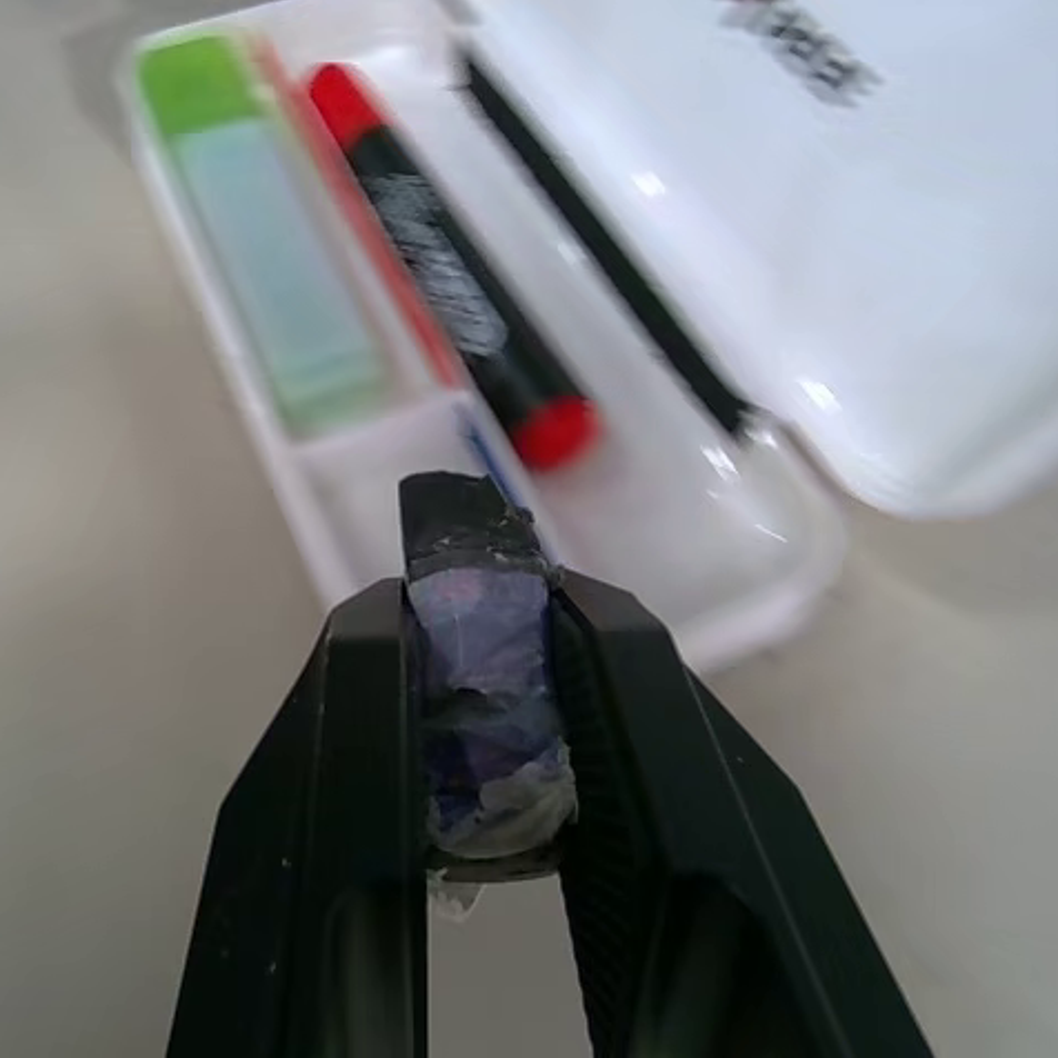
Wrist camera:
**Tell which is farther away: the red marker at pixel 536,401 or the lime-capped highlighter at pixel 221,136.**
the lime-capped highlighter

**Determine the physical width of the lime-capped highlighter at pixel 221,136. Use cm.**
2.3 cm or so.

